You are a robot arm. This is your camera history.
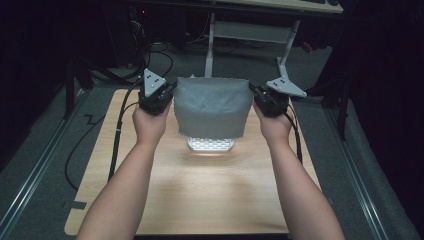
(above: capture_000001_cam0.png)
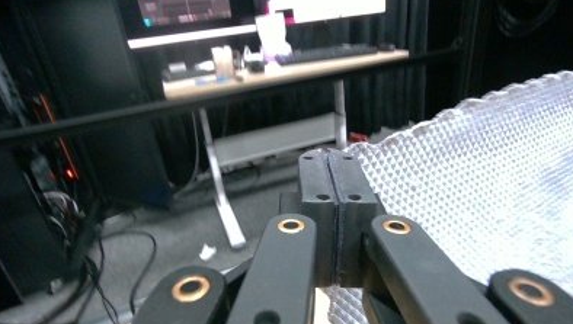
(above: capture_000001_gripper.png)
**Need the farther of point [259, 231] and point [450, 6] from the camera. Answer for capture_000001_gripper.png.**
Point [259, 231]

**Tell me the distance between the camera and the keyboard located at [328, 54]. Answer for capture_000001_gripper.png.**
4.4 feet

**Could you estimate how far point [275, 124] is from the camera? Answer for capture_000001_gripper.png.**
6.8 feet

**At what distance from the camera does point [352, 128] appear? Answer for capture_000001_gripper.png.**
7.7 feet

